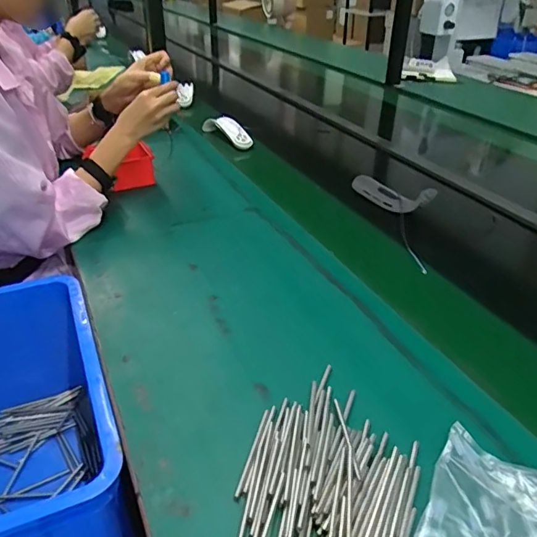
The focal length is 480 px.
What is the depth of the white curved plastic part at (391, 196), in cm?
95.6
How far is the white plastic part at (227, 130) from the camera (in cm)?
128.9
